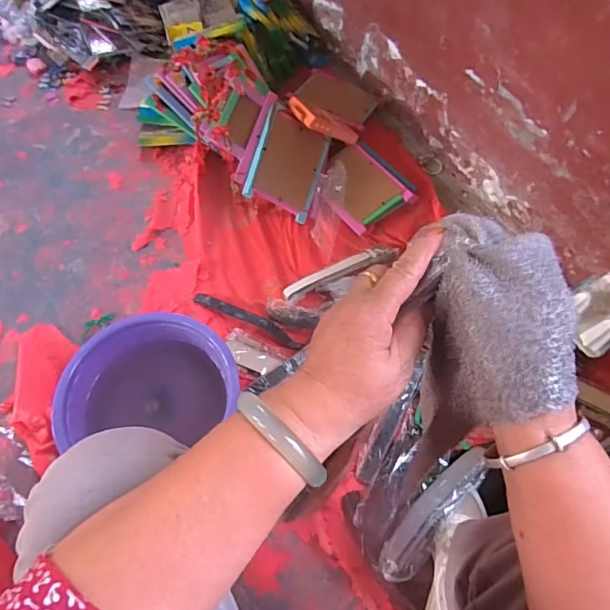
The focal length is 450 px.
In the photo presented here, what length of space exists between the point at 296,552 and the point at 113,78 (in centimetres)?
128.6

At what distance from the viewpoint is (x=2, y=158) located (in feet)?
3.72

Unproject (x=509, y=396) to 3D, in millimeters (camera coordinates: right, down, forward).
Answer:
(115, 52, 253)

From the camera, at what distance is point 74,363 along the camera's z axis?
0.74m

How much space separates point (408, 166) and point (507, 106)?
0.917 ft

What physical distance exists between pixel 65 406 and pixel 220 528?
0.59 metres

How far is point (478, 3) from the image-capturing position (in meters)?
0.84

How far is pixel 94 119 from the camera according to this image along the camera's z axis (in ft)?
3.94

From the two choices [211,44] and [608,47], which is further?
[211,44]

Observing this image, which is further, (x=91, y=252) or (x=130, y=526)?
(x=91, y=252)

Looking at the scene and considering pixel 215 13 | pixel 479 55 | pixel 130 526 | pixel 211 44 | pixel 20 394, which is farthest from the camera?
pixel 215 13

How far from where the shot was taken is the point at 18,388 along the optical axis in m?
0.81

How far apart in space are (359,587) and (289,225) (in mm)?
715

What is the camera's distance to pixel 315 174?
1.04 metres

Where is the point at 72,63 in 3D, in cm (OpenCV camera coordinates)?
(-67.5, -70.0, 130.5)

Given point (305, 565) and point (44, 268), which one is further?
point (44, 268)

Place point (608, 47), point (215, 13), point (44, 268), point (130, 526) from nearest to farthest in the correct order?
1. point (130, 526)
2. point (608, 47)
3. point (44, 268)
4. point (215, 13)

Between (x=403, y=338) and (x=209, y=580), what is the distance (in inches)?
7.09

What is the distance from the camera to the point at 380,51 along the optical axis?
113.2 centimetres

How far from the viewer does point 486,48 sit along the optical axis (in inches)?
33.99

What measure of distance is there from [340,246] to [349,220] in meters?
0.06

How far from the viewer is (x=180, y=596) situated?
245 millimetres

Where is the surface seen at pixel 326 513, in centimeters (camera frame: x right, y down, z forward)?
(3.6, 34.1, 73.7)
